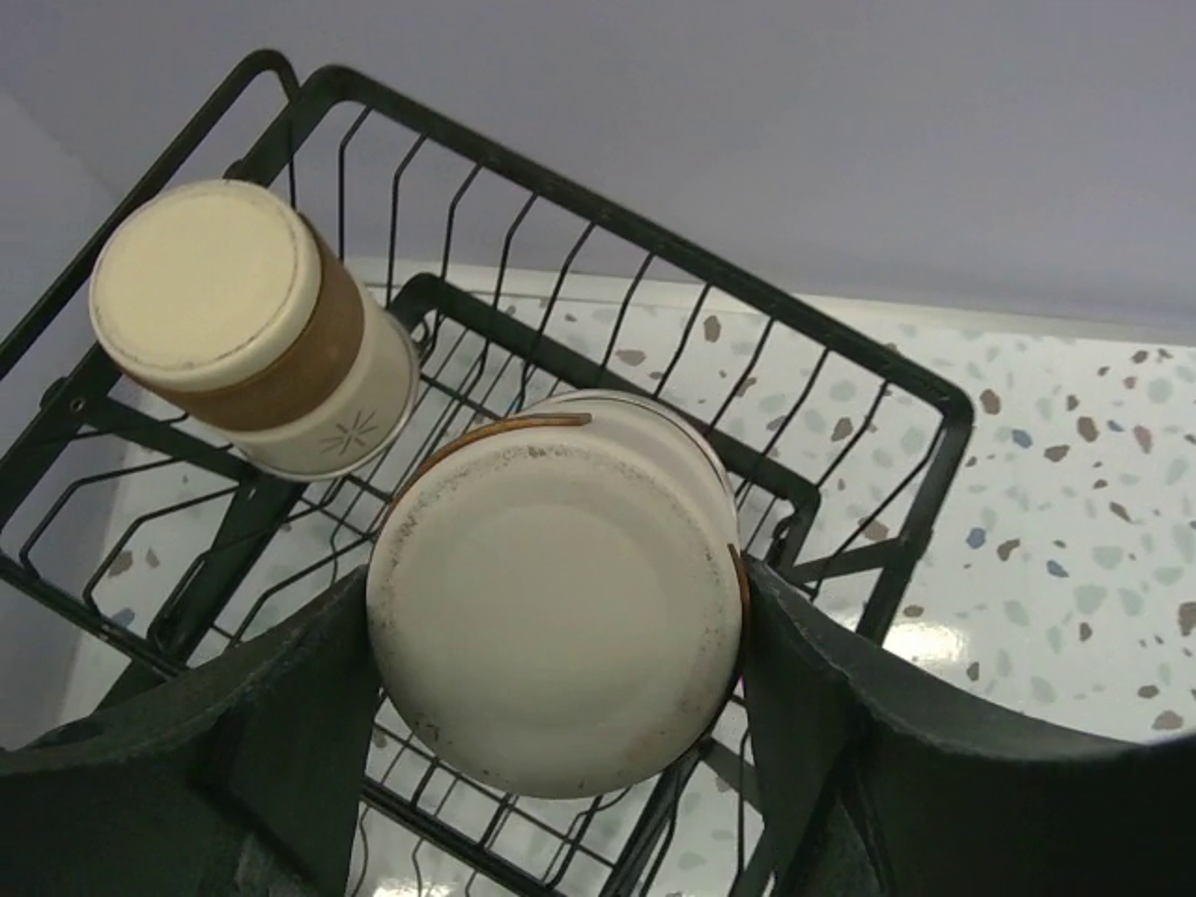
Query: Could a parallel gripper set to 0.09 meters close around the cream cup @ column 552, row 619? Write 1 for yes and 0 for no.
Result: 1
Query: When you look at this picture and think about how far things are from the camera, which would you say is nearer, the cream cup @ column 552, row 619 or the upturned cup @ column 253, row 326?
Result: The cream cup
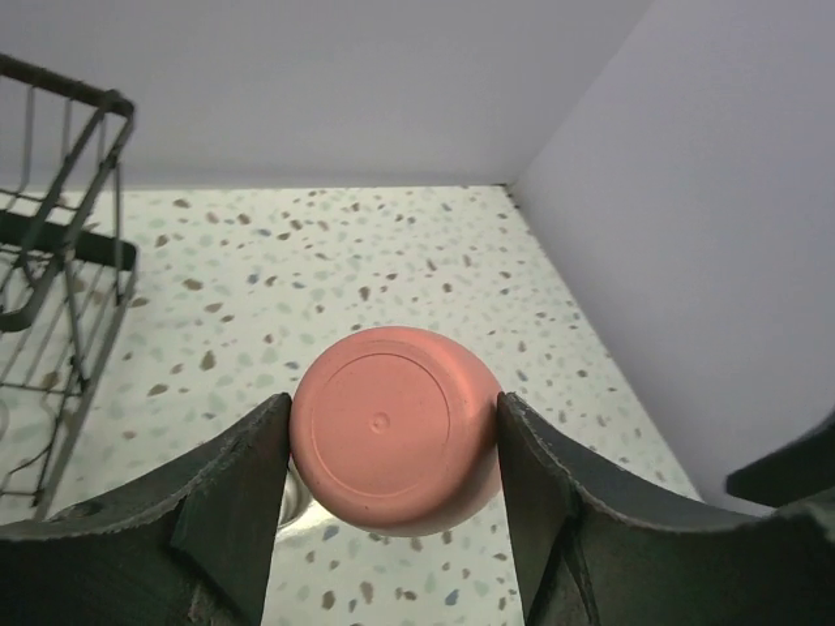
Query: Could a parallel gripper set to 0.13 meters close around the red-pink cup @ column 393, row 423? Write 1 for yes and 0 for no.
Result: 1
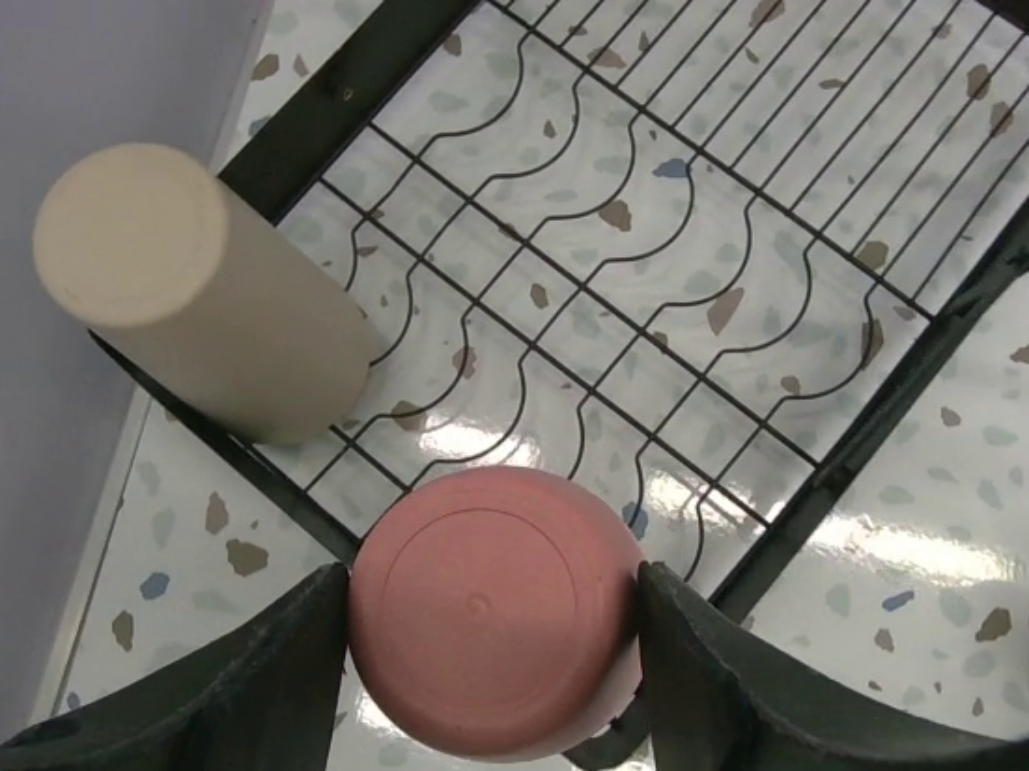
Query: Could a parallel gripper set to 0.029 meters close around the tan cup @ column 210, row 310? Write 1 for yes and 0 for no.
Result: 0
